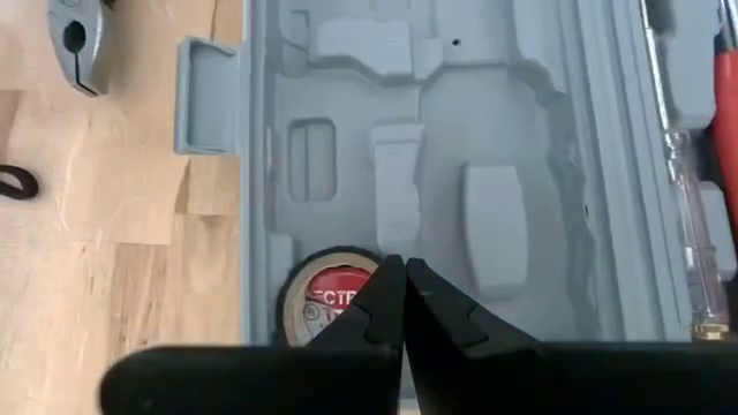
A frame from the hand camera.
(1) what's the in-plane offset to the matt grey-blue moulded plastic case seen at (461, 173) from the tool tip's line
Solution: Right: 2.4 cm, then up: 2.0 cm.
(2) Along the approach vector, what's the offset from the TCP to the matt grey-blue moulded plastic case seen at (461, 173)?
Solution: 4.3 cm.
